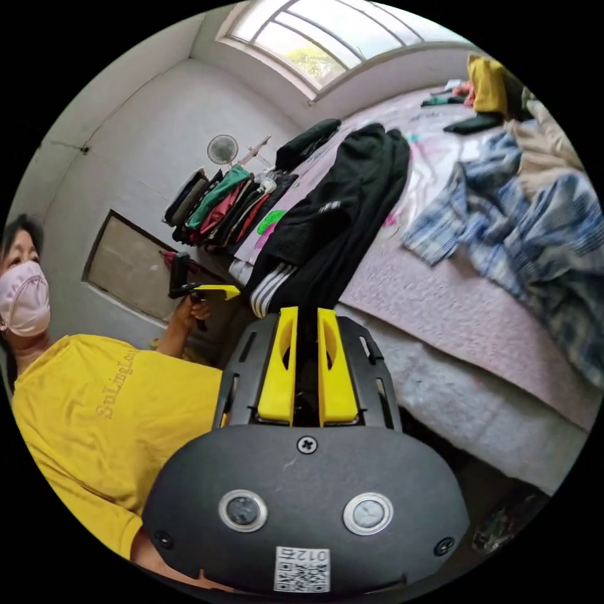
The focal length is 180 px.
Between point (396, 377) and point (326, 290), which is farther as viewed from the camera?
point (326, 290)

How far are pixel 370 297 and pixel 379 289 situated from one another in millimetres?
17

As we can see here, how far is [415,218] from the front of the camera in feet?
0.76

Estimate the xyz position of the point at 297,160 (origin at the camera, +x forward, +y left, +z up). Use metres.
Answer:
(1.220, 0.033, 1.267)

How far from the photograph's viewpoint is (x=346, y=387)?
0.07 m

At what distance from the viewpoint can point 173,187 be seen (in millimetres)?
1618

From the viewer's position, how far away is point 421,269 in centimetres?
19.4

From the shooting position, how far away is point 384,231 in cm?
26.6

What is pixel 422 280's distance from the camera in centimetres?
18.7

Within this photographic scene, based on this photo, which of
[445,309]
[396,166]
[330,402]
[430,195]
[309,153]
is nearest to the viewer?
[330,402]

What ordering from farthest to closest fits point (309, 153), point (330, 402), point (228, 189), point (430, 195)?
point (309, 153), point (228, 189), point (430, 195), point (330, 402)

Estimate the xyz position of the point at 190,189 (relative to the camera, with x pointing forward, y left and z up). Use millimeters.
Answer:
(1018, 848, 902)

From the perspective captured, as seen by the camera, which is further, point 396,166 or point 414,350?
point 396,166

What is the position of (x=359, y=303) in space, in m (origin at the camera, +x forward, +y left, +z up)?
(0.238, -0.080, 0.006)

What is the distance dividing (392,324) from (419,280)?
2.59 inches

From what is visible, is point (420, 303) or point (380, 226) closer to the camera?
point (420, 303)

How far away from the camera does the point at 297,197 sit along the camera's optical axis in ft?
2.24

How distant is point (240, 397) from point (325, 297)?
0.697 feet

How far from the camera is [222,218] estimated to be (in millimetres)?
841

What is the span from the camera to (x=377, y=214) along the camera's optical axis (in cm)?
27.4

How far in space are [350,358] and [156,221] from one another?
273.1cm

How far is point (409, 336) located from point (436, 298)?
0.180ft
